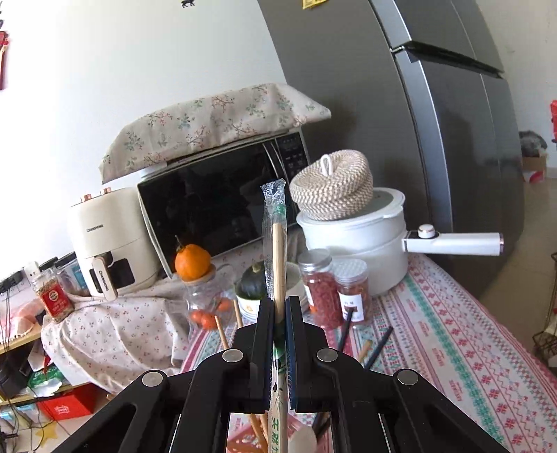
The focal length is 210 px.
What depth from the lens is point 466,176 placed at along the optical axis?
539mm

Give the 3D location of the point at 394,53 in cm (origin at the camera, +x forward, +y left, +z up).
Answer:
(46.1, -27.8, 43.7)

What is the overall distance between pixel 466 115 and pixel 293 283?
652 millimetres

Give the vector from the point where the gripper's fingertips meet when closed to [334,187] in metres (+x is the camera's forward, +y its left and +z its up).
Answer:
(0.298, -0.092, 0.116)

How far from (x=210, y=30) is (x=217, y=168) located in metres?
0.735

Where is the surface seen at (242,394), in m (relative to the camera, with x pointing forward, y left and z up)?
(0.064, 0.011, -0.047)

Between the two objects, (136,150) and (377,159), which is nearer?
(136,150)

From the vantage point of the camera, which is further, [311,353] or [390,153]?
[390,153]

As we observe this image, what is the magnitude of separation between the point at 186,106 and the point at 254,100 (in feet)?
0.576

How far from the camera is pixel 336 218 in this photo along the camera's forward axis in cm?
47.6

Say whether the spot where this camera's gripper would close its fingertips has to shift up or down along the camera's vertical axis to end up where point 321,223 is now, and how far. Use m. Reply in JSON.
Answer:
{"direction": "up", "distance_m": 0.056}

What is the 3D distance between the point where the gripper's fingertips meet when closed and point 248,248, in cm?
59.1

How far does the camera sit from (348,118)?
0.723 metres

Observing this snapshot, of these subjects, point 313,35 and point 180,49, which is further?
point 180,49

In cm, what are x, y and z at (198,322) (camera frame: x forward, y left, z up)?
(56.6, 19.4, -21.1)

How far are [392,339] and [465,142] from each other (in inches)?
21.30

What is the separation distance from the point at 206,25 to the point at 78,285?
111.1 cm

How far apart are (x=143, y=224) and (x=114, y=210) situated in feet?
0.362

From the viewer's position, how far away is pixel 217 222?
64.1 centimetres

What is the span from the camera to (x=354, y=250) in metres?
0.460

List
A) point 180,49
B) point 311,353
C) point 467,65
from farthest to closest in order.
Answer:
point 180,49 → point 467,65 → point 311,353

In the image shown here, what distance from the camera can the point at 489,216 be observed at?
644 mm

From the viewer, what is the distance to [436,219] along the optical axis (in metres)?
0.574

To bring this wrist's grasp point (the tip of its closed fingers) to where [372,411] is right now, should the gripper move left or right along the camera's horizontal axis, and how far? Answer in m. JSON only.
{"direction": "right", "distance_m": 0.022}

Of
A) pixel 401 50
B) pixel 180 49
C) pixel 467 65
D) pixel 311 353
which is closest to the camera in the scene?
pixel 311 353

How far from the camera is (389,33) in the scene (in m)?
0.435

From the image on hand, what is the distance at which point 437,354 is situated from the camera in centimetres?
31.2
